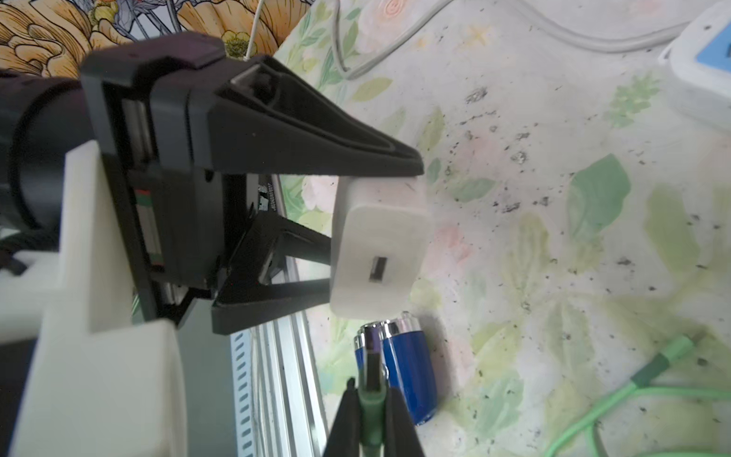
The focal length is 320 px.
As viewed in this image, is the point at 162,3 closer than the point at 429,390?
No

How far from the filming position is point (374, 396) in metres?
0.086

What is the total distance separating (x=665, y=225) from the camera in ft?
0.544

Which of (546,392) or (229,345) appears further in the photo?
(229,345)

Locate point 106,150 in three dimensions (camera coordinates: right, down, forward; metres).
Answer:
(-0.077, -0.022, 0.095)

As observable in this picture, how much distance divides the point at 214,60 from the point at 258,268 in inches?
3.14

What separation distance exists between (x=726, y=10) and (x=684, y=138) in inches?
2.27

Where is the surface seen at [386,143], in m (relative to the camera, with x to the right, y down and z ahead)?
(0.008, -0.031, 0.122)

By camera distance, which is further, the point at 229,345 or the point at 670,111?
the point at 229,345

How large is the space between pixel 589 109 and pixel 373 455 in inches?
8.99

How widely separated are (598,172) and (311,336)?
0.887ft

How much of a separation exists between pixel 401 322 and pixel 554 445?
0.346ft

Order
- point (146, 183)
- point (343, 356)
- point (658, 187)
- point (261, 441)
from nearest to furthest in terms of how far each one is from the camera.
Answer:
point (146, 183) → point (658, 187) → point (343, 356) → point (261, 441)

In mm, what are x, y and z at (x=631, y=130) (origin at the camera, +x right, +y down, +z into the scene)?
(161, -55, 186)

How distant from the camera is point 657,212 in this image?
169 millimetres

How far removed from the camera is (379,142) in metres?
0.123

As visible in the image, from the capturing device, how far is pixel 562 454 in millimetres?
172

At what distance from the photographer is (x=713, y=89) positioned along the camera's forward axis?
146 mm

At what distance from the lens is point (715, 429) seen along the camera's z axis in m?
0.139

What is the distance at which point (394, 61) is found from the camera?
0.341m

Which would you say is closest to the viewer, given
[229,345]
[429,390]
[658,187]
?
[658,187]

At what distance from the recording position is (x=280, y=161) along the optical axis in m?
0.102

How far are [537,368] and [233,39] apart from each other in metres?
0.625
